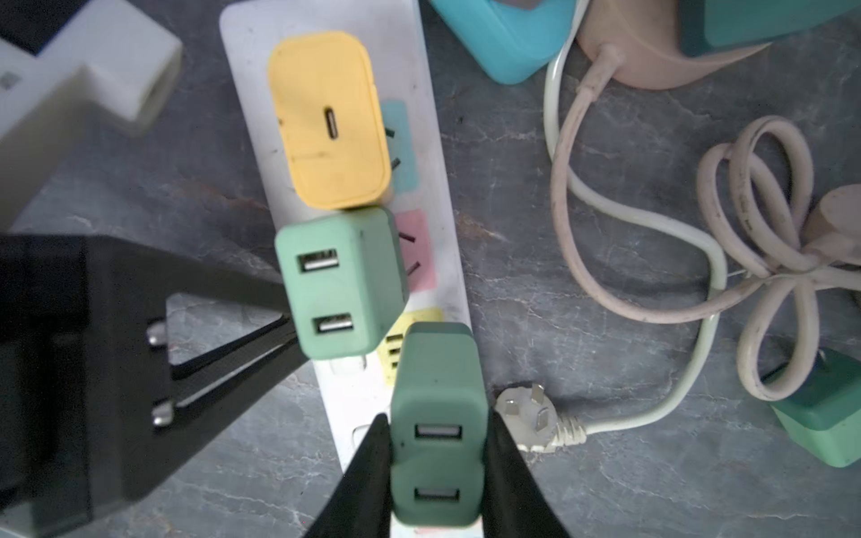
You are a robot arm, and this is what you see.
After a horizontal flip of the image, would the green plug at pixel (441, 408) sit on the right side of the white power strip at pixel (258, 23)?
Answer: no
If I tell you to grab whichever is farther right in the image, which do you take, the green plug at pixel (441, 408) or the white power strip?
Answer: the green plug
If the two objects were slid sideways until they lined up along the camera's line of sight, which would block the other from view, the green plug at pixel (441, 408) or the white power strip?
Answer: the green plug
